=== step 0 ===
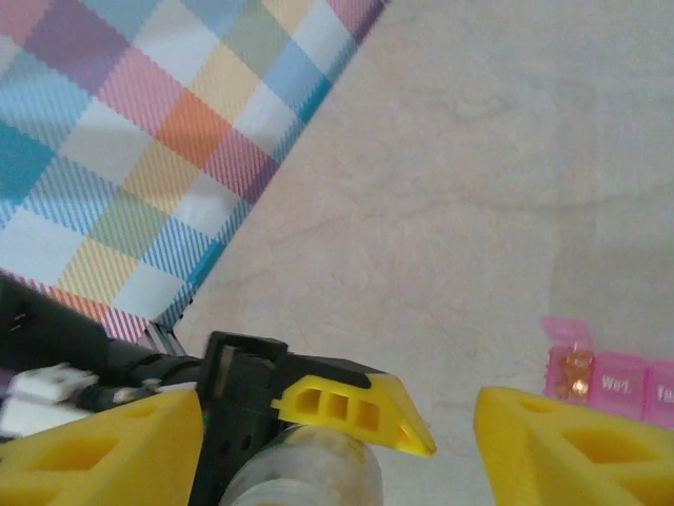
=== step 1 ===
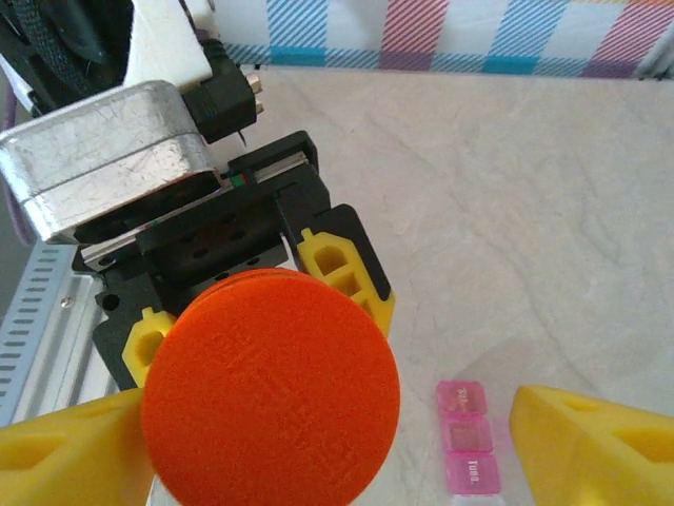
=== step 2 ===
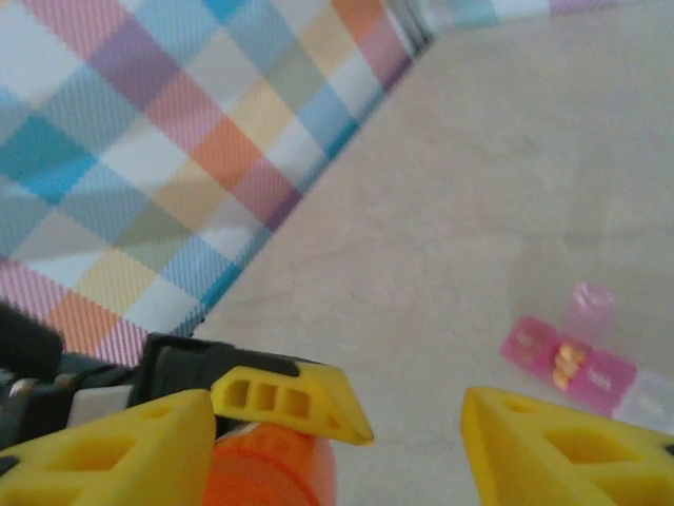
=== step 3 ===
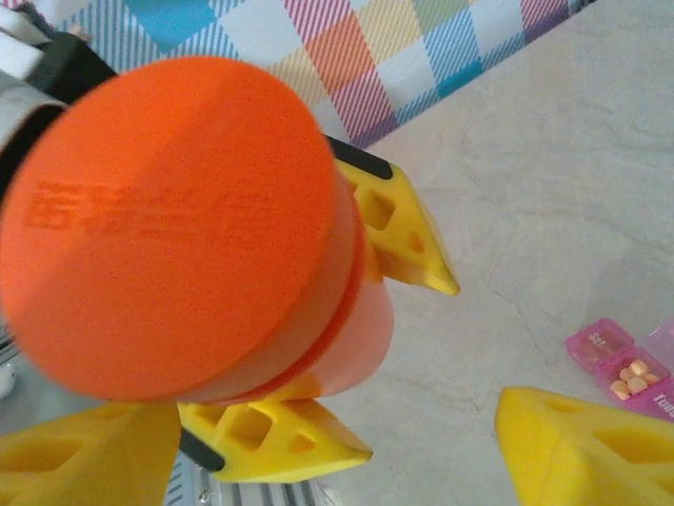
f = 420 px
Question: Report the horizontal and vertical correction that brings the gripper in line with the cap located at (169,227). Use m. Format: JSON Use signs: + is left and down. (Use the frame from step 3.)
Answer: {"left_m": 0.023, "down_m": -0.051}

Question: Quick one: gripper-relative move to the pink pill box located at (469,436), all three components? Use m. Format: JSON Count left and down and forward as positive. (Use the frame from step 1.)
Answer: {"left_m": -0.109, "down_m": 0.208, "forward_m": 0.167}

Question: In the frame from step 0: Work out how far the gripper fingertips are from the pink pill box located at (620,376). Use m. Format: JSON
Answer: {"value_m": 0.253}

